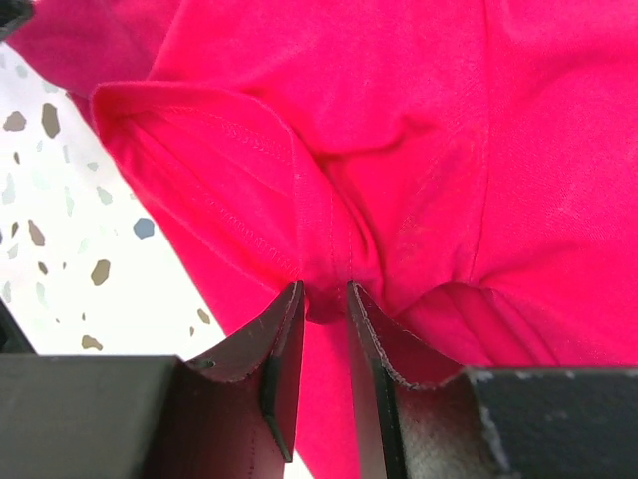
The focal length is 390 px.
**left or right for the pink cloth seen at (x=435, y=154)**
right

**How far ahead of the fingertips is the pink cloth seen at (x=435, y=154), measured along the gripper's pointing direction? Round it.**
approximately 0.03 meters

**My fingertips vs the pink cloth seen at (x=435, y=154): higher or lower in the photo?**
lower

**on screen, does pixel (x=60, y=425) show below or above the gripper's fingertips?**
below

